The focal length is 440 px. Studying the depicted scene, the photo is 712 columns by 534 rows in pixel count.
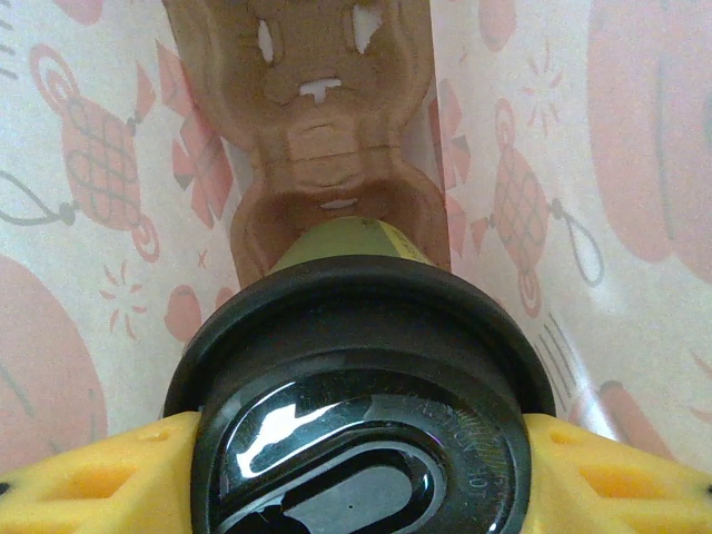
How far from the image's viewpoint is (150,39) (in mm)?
158

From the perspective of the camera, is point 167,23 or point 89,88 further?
point 167,23

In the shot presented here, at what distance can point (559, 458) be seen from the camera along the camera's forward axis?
7.2 cm

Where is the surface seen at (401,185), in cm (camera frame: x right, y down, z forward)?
(2.3, -4.3, 22.3)

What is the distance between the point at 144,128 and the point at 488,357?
13.3 cm

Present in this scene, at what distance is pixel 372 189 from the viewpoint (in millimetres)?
222

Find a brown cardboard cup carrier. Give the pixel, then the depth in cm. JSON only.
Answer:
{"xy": [322, 110], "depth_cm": 20.9}

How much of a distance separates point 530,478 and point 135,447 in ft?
0.231

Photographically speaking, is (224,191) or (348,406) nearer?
(348,406)

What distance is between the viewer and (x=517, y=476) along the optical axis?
78 mm

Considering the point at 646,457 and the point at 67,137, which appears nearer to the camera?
the point at 646,457

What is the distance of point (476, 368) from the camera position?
7.8cm

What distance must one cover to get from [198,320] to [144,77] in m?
0.090

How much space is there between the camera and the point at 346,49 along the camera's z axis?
0.691ft

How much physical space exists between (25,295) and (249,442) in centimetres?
5.8

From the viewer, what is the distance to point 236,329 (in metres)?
0.085

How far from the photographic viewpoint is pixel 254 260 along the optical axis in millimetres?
221

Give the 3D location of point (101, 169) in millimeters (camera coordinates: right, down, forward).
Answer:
(-72, -29, 123)

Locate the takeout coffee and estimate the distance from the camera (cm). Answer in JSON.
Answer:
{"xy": [357, 434], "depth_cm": 7.5}
